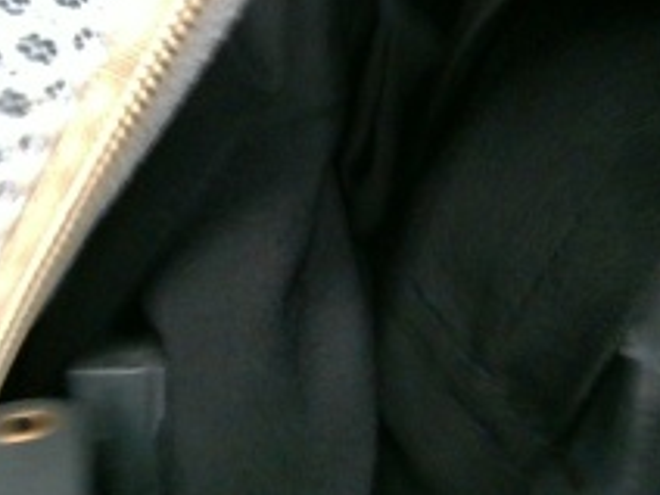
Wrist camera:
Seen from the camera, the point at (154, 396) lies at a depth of 84mm.
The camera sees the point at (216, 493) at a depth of 88mm.
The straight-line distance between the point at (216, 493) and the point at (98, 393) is 21mm.
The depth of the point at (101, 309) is 92mm.
